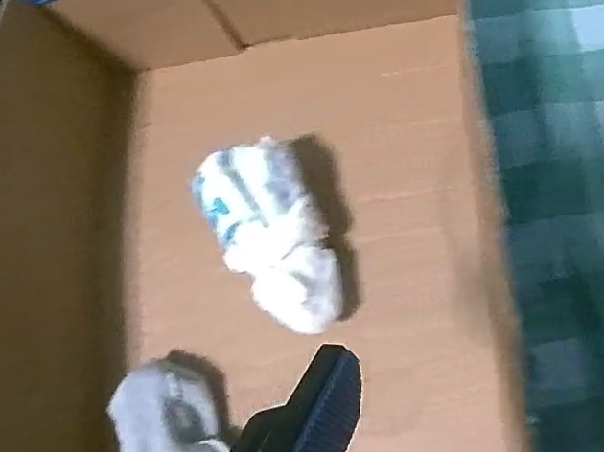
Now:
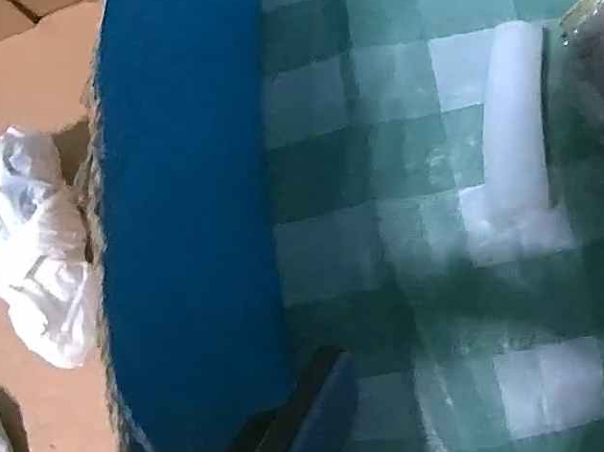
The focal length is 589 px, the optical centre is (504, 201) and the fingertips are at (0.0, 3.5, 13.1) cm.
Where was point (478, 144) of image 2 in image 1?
out of view
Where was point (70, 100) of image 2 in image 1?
[289, 119]
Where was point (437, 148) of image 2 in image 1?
out of view
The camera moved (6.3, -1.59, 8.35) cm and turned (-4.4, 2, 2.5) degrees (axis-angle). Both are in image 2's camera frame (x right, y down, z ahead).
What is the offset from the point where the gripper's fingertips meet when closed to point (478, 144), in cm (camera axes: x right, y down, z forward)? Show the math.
Same point in image 1: out of view, so can't triangulate
Depth by eye ≈ 20.7 cm
Right of the camera = (x − centre x) × depth ÷ focal length = (478 − 504) × 20.7 ÷ 589 = -0.9 cm
Down from the camera = (y − centre y) × depth ÷ focal length = (144 − 201) × 20.7 ÷ 589 = -2.0 cm
Offset = (right, down, depth) − fingertips = (-0.9, -2.0, 20.7) − (0.0, 3.5, 13.1) = (-0.9, -5.5, 7.6) cm
Between the fingers? no
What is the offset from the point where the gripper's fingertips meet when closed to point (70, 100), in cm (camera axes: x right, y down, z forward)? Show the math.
Same point in image 1: (289, 119)
Lens distortion: too large to triangulate
Depth by eye ≈ 20.4 cm
Right of the camera ≈ -19.0 cm
Down from the camera ≈ -4.4 cm
Offset = (right, down, depth) − fingertips = (-19.0, -4.4, 20.4) − (0.0, 3.5, 13.1) = (-19.0, -7.9, 7.3) cm
Between the fingers? no
